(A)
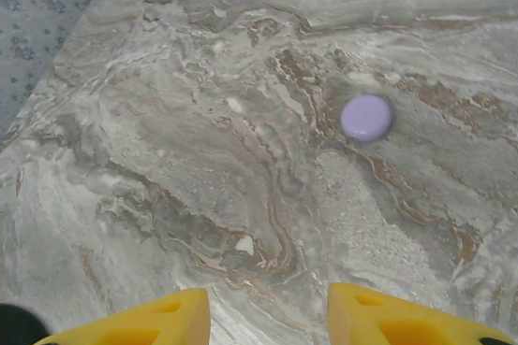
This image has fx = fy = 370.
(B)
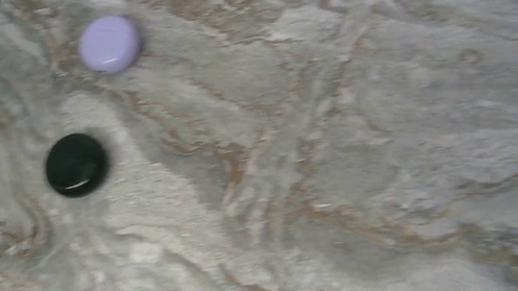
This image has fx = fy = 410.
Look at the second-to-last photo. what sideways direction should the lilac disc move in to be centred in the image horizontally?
left
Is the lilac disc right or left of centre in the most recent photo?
left
